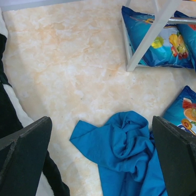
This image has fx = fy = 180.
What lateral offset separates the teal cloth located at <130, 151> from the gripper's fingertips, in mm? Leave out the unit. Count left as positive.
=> -59
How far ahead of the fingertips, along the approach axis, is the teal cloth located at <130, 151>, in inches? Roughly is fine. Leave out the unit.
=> 3
